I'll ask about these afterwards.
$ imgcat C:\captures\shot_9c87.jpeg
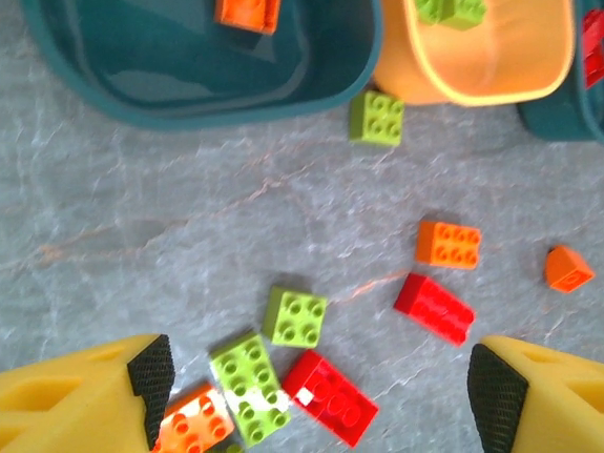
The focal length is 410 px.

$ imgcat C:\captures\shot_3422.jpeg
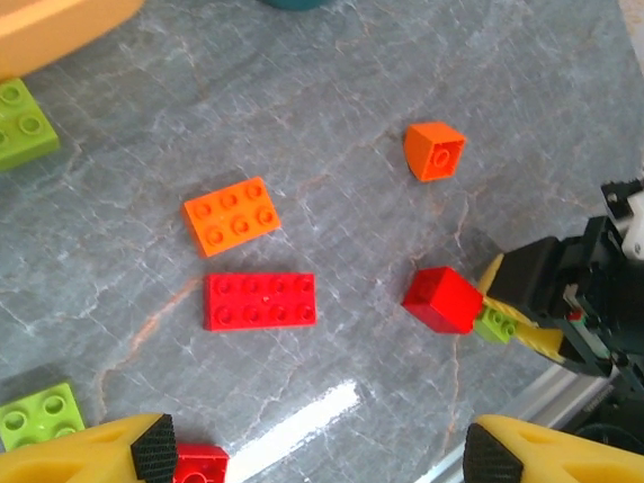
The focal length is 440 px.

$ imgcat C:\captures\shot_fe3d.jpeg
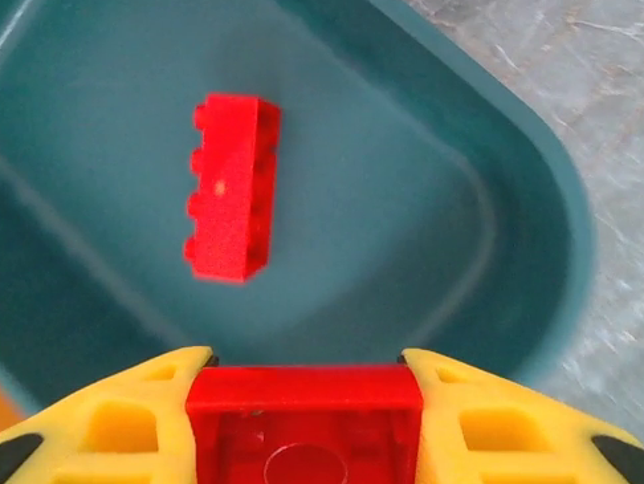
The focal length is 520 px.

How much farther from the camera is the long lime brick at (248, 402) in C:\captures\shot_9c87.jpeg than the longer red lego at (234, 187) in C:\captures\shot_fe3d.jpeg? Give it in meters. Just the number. 0.072
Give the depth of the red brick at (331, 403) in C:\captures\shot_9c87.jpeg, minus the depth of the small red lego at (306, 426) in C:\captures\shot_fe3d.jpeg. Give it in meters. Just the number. 0.199
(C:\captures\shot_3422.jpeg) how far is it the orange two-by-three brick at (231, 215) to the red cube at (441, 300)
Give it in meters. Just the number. 0.148
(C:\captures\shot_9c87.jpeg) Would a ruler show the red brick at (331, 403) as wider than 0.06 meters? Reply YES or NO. NO
